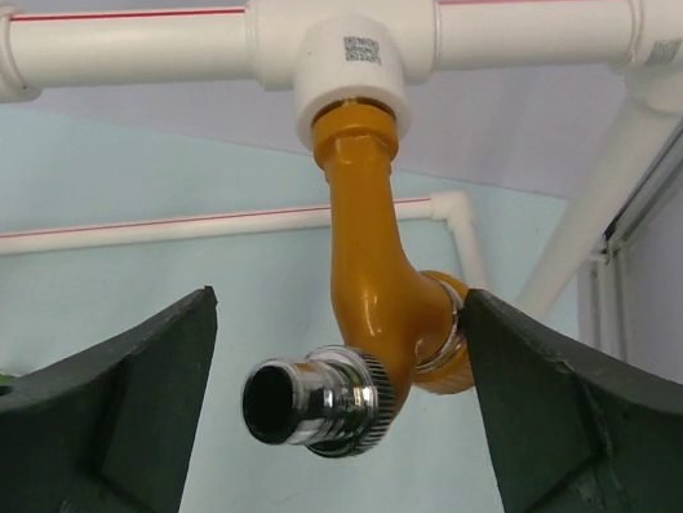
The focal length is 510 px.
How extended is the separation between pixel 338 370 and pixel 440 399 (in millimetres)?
409

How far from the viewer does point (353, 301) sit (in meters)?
0.134

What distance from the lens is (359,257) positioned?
140 millimetres

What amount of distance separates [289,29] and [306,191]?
46.3 cm

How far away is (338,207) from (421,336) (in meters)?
0.045

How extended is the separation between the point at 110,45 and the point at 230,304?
403mm

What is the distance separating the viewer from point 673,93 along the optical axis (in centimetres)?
20.6

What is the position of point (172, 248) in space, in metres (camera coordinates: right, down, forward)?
(-0.198, -0.009, 0.591)

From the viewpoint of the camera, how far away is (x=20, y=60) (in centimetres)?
17.2

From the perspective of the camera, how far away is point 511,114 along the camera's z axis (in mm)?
545

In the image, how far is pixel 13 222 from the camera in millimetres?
608

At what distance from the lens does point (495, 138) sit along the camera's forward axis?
57.8 centimetres

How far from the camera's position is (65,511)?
7.2 centimetres

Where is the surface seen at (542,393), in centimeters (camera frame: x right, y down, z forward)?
(3.7, 2.5, 9.2)

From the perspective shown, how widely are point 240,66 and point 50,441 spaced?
0.474 ft

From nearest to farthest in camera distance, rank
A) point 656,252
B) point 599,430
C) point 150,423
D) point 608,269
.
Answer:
point 599,430
point 150,423
point 656,252
point 608,269

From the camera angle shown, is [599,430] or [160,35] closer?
[599,430]

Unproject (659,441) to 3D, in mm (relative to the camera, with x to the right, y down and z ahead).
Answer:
(37, 21, 58)

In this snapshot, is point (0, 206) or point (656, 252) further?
point (0, 206)

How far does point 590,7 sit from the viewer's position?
0.183 metres

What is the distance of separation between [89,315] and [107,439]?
0.519m

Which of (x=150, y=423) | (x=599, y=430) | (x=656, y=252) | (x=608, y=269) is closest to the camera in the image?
(x=599, y=430)

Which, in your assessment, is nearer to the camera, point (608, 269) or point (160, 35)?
point (160, 35)
